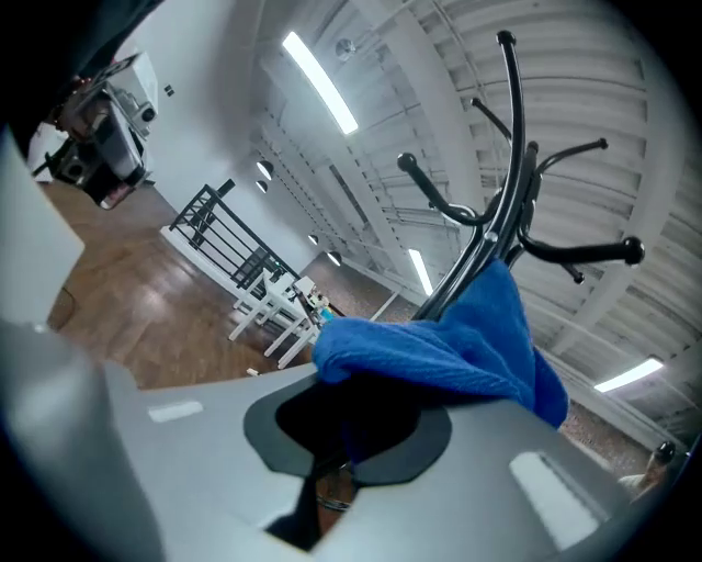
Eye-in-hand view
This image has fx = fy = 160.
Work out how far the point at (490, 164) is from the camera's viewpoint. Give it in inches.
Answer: 42.4
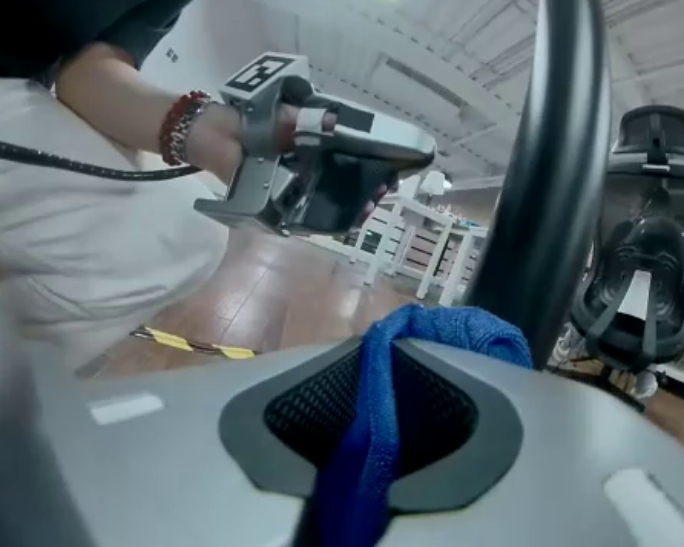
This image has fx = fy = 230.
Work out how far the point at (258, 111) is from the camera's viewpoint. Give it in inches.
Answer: 6.8
